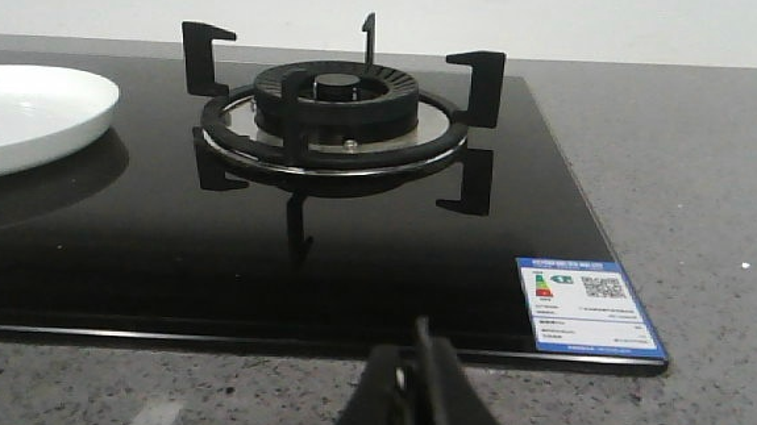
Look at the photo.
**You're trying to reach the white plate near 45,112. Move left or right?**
Pretty sure it's left.

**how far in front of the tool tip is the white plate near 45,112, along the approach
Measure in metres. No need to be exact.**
Close to 0.33 m.

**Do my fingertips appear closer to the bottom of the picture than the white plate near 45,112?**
Yes.

